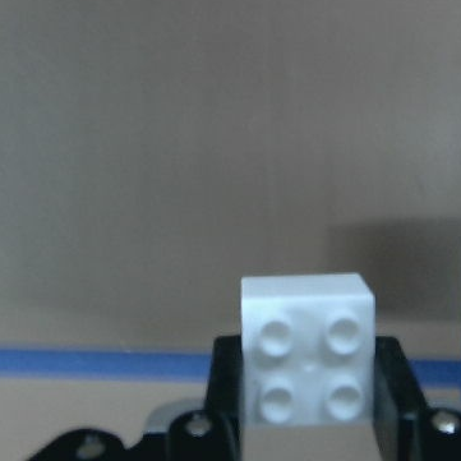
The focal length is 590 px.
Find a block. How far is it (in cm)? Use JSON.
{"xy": [307, 323], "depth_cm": 15.1}
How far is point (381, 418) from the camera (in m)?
0.140
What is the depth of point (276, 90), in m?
0.199
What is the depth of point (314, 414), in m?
0.151
